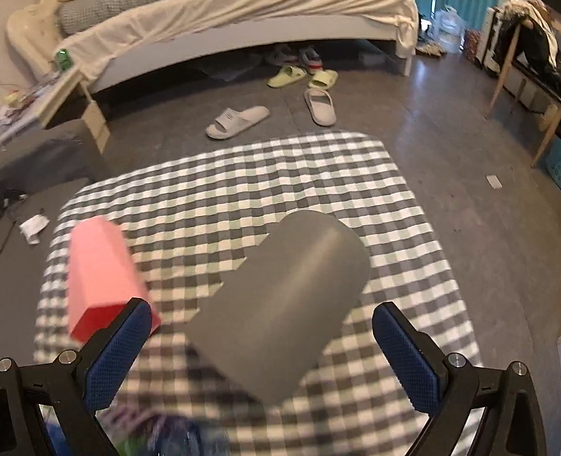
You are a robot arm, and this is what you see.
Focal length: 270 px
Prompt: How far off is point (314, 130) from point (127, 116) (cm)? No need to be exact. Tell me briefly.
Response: roughly 106 centimeters

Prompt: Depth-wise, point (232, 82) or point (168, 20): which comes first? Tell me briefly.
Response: Going with point (168, 20).

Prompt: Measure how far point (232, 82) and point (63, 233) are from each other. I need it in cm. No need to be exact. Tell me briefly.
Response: Somewhere around 139 centimeters.

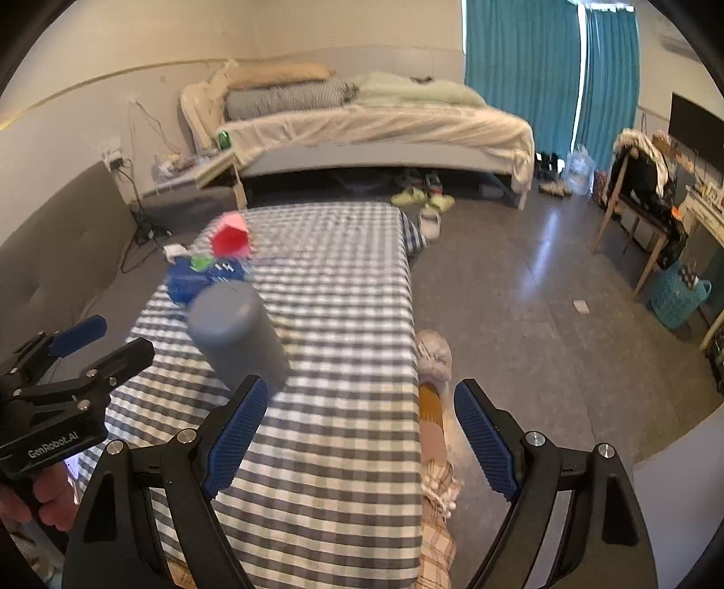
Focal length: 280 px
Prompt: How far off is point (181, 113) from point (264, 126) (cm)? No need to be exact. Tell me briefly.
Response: roughly 59 centimeters

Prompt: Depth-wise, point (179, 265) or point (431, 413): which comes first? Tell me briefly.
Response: Going with point (179, 265).

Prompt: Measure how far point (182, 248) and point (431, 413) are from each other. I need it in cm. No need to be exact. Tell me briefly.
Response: Somewhere around 94 centimeters.

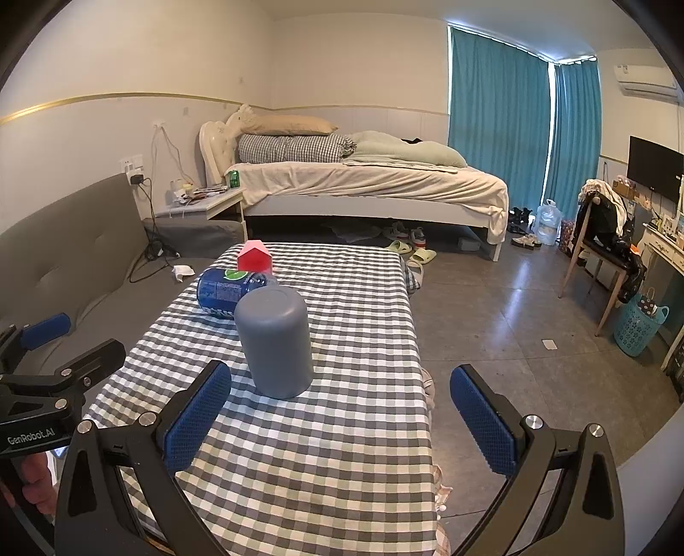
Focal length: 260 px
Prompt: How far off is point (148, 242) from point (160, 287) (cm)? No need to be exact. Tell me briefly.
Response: roughly 37 centimeters

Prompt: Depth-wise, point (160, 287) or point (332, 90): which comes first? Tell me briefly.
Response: Going with point (160, 287).

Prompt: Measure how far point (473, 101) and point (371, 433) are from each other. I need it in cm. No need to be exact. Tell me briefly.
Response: Somewhere around 351 centimeters.

